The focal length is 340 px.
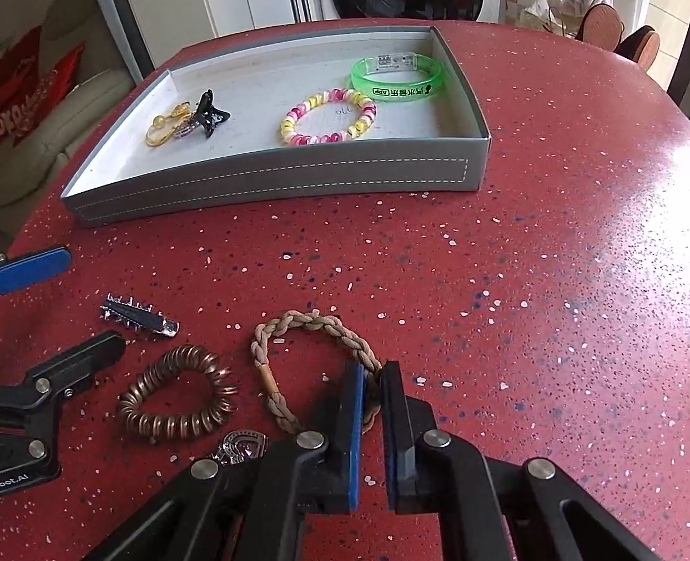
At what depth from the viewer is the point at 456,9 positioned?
832 mm

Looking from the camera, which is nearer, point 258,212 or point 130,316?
point 130,316

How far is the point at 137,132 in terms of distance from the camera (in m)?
0.270

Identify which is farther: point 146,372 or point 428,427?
point 146,372

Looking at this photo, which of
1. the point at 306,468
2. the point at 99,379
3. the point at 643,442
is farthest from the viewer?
the point at 99,379

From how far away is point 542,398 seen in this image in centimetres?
11.6

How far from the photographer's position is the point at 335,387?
0.435ft

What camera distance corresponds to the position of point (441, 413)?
12.1cm

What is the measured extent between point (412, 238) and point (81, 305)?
21.2cm

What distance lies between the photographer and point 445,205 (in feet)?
0.575

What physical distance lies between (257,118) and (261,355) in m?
0.194

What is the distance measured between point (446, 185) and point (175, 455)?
19.0 centimetres

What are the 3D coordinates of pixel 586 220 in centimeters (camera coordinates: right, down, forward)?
(13.8, -3.6, 15.9)

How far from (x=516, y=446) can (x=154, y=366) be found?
0.515ft

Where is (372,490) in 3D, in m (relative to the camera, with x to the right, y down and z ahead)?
(0.009, 0.077, 0.109)

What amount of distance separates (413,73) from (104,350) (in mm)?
302

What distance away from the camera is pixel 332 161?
0.545 feet

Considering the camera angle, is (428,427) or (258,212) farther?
(258,212)

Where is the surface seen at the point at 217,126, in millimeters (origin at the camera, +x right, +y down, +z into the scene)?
(-107, -127, 249)

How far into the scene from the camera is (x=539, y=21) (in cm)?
62.2

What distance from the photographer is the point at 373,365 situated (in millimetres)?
131

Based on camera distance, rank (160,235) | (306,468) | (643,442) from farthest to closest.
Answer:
(160,235), (643,442), (306,468)

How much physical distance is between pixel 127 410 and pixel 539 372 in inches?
6.90
